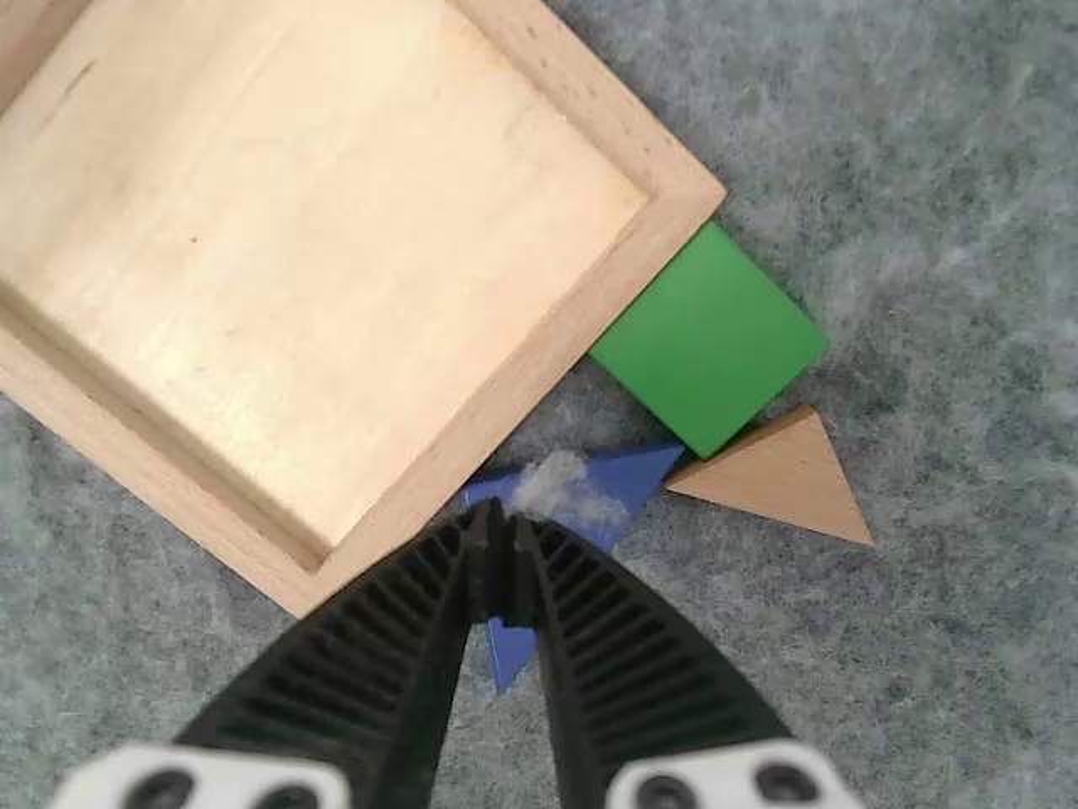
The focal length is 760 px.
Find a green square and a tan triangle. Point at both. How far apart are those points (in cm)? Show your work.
Green square: pixel (713, 337), depth ≈ 15.9 cm
Tan triangle: pixel (780, 472), depth ≈ 16.3 cm
Offset in the image plane ≈ 3.2 cm
Depth offset = 16.3 - 15.9 = 0.4 cm
Total distance = √(offset in the image plane² + depth offset²) = √(3.2² + 0.4²) = 3.2 cm
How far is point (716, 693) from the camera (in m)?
0.088
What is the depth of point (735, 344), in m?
0.160
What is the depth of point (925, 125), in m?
0.156
